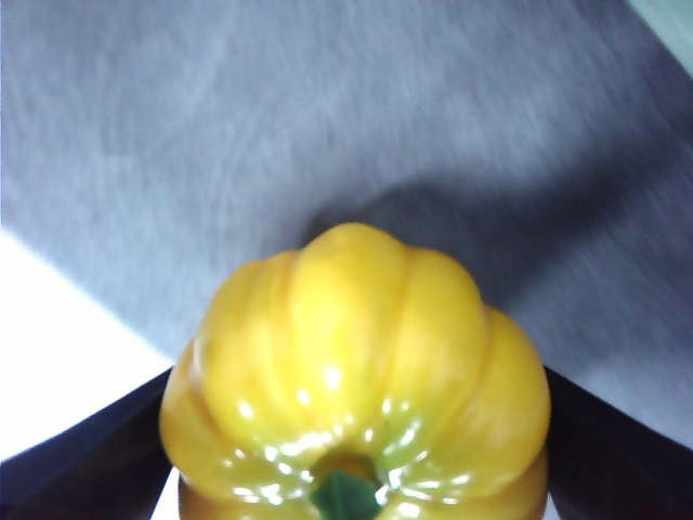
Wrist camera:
Report the depth value at the spot at pixel (104, 387). Roughly is fine.

6 inches

Tell me if the pumpkin seen at (357, 367) is beyond 2 inches from the camera. True or false?

true

The spot at pixel (394, 428) — depth? Roughly is fine.

3 inches

